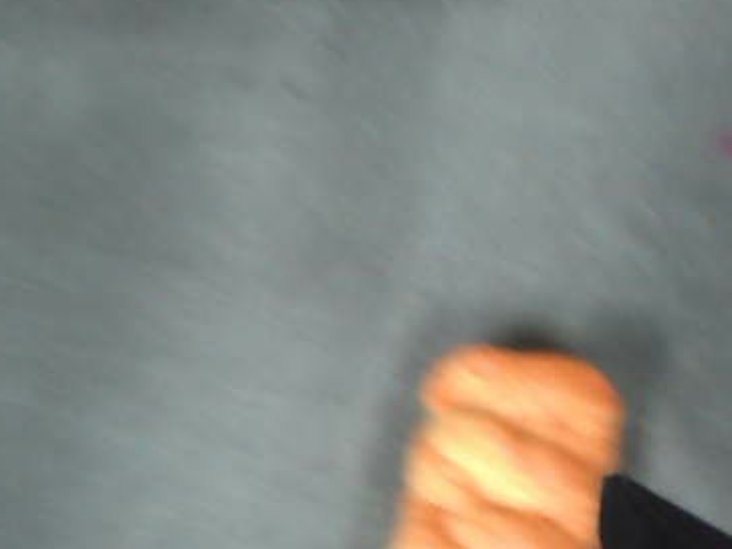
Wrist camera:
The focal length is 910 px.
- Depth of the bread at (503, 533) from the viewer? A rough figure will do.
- About 0.25 metres.
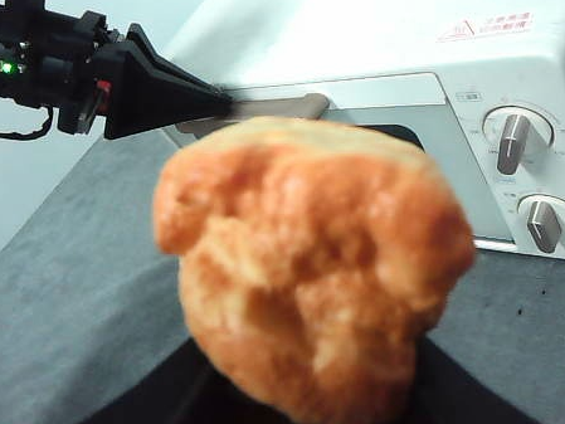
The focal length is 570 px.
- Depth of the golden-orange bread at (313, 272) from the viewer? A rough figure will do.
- About 0.08 metres.
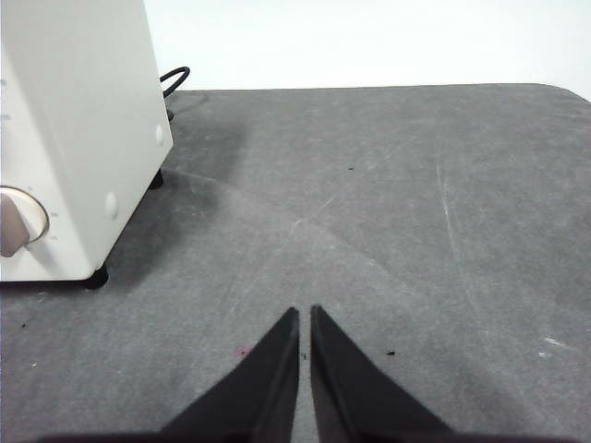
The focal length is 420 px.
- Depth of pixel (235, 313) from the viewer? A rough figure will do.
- About 0.28 metres.
